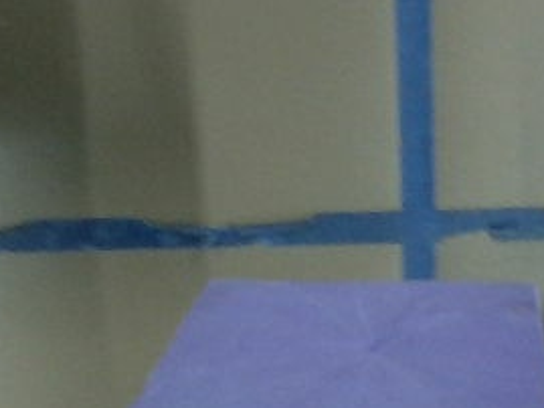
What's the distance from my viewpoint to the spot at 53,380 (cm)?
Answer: 28.8
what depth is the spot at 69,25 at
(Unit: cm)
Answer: 25.6
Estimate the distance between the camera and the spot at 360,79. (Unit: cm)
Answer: 25.4
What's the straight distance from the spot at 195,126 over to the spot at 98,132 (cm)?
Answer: 2.8
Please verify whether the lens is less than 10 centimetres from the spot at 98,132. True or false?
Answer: False.
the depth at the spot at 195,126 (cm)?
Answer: 26.2
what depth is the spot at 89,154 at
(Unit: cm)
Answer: 26.7
